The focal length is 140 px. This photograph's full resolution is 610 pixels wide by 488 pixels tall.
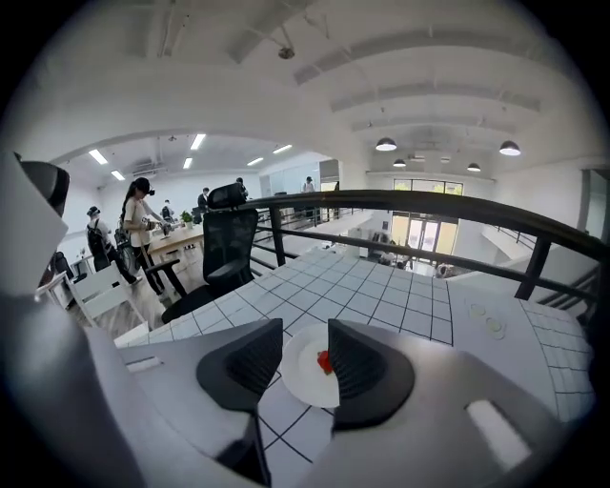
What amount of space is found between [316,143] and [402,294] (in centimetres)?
412.4

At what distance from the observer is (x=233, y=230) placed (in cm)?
97.6

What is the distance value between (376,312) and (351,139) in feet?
19.314

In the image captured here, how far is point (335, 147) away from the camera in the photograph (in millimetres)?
3876

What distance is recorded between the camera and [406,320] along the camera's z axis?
10.04 inches

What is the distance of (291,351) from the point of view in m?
0.218

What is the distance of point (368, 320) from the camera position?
10.86 inches

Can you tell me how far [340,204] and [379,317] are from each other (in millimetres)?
491

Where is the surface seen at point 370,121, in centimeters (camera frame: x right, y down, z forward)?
(206.9, -397.5, 347.9)

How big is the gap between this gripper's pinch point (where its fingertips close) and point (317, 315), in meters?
0.231

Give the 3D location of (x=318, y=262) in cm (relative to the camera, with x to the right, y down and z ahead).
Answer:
(5.2, 6.3, 54.5)

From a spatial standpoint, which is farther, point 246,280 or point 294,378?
point 246,280

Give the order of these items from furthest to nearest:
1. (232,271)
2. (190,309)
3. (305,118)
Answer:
(305,118), (190,309), (232,271)

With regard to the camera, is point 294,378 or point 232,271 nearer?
point 294,378

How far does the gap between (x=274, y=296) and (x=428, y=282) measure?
0.467 metres

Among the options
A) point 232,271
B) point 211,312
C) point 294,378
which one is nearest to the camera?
point 294,378

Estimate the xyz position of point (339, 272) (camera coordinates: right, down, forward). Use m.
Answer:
(0.117, 0.088, 0.472)

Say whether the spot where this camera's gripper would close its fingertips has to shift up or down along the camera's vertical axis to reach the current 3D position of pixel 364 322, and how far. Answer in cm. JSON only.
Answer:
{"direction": "down", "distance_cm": 11.0}

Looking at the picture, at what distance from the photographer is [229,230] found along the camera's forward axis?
0.981m

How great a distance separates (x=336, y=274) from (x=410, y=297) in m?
0.230

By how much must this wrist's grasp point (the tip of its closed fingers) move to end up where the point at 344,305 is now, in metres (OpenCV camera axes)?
(0.103, 0.092, 0.222)

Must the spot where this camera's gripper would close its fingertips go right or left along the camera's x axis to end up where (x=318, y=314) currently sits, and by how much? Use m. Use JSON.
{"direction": "right", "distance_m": 0.038}

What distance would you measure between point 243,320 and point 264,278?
17.7 cm

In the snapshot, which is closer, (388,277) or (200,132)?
(388,277)

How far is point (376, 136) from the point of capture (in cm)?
412.2

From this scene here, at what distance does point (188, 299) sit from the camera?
79.7 cm

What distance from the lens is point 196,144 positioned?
2.847 metres
